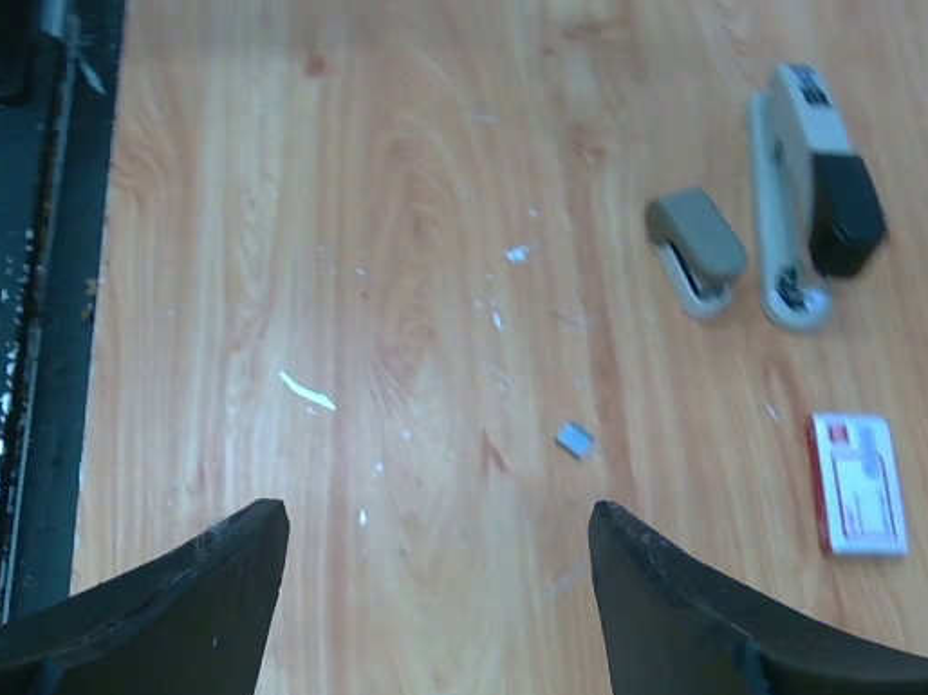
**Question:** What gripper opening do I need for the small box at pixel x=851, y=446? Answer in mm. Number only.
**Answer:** 42

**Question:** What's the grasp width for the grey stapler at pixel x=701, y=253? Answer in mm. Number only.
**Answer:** 42

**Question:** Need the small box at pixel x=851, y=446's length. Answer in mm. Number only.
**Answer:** 71

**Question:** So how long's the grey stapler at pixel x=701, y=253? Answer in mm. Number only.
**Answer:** 65

